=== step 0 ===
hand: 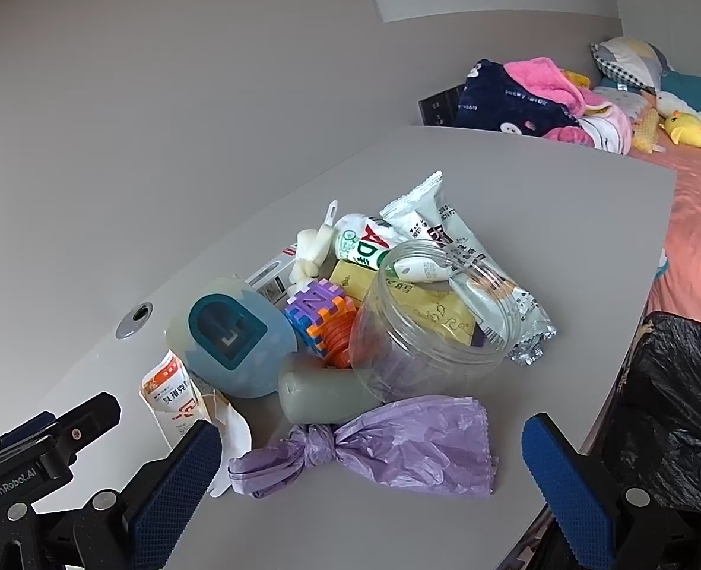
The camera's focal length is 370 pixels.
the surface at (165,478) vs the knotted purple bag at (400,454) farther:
The knotted purple bag at (400,454)
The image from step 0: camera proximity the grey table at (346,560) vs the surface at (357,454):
The grey table at (346,560)
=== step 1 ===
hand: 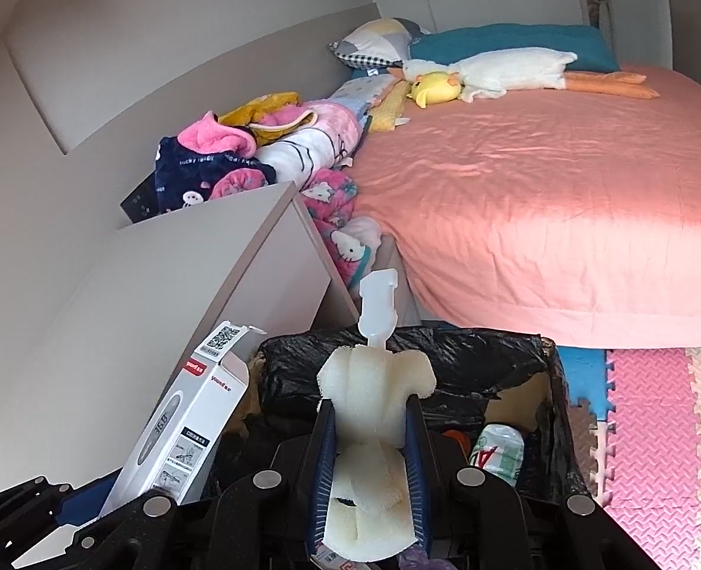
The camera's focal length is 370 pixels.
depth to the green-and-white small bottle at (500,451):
14.8 in
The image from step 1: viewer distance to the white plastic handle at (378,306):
5.8 in
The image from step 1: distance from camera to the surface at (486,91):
48.5 in
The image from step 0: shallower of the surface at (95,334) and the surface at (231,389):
The surface at (231,389)
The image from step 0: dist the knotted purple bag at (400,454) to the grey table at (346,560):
2.7 in
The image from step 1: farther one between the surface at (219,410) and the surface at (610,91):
The surface at (610,91)
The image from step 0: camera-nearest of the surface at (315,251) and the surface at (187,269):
The surface at (315,251)
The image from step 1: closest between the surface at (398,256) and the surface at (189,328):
The surface at (189,328)
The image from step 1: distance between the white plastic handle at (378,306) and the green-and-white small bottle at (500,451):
13.4 in
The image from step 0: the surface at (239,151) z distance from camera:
19.2 in
